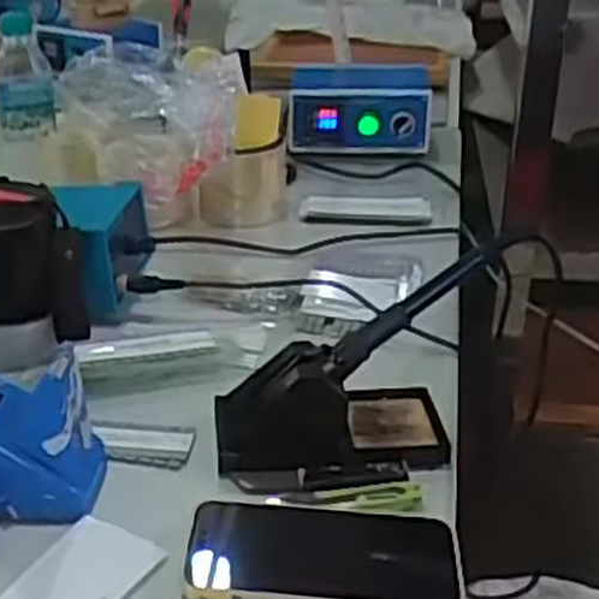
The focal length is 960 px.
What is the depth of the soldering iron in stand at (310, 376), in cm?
65.7
